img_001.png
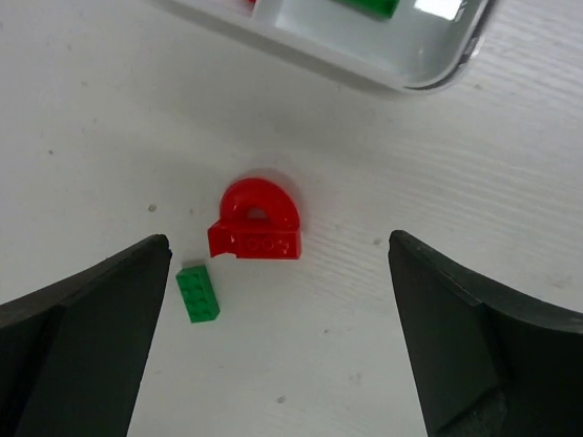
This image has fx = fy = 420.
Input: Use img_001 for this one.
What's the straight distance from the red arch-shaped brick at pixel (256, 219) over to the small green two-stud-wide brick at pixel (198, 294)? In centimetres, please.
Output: ~5.9cm
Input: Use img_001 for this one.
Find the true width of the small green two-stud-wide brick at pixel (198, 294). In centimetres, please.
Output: ~1.8cm
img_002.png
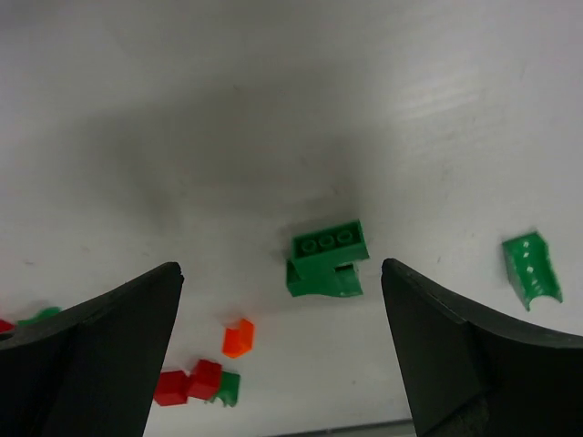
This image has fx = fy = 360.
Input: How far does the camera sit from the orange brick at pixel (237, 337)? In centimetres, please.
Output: ~20.4cm
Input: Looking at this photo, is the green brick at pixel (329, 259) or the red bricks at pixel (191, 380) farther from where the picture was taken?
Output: the red bricks
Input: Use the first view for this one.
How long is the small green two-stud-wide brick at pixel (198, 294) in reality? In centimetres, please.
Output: ~3.3cm
